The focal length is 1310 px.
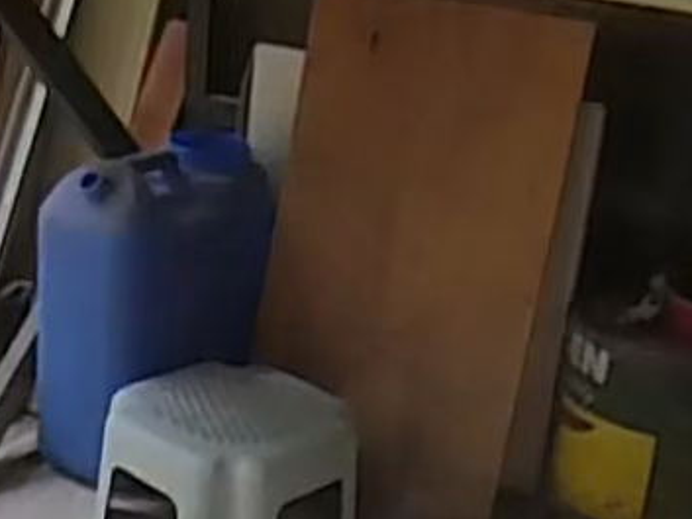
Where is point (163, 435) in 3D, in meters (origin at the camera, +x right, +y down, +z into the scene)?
(-0.210, 0.203, 1.487)

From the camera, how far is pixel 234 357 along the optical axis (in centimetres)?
169.8

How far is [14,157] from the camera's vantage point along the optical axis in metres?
1.830

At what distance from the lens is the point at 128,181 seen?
158.2 centimetres

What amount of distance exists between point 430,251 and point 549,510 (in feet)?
1.208

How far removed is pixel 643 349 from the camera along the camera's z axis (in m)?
1.563

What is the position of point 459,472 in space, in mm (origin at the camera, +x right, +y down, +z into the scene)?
(143, 271, 1649)

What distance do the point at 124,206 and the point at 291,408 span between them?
1.039ft

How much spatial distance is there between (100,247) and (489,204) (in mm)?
480

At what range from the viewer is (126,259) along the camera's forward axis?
1589 mm

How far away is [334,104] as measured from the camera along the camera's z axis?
170.0cm

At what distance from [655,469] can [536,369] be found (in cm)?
18.9

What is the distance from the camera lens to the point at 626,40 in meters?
1.555

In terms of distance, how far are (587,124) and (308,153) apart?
0.366 m

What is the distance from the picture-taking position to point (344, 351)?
1.712 metres

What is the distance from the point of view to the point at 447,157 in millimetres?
1649

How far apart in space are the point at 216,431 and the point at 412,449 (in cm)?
29.4

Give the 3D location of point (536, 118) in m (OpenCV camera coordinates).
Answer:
(0.228, -0.169, 1.589)
